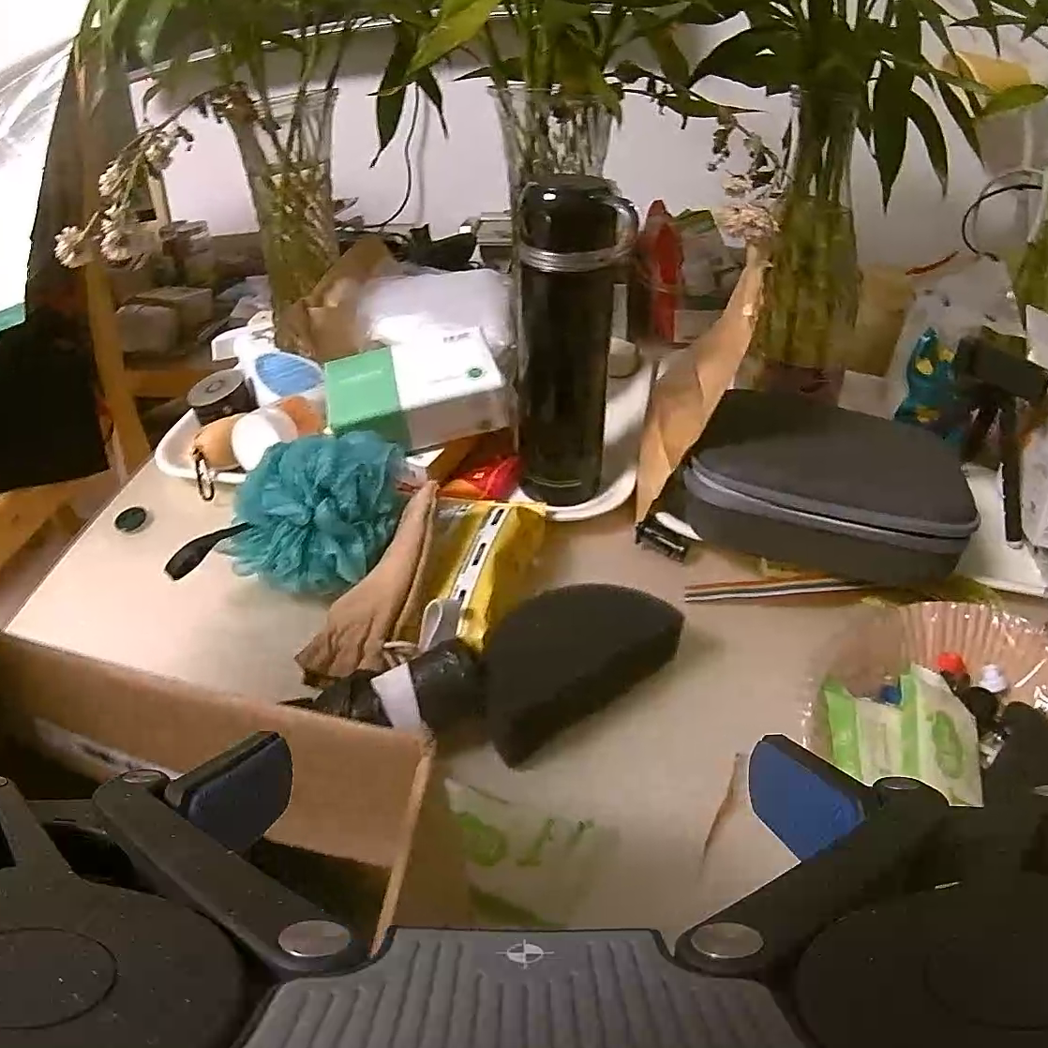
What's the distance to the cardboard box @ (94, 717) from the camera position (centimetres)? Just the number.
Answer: 23.6
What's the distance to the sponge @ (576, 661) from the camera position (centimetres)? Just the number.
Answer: 37.7
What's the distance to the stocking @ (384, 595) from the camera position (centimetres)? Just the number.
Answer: 39.7
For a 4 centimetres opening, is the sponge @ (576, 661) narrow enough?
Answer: no
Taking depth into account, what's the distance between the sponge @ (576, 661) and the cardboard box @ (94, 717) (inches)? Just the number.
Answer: 9.6
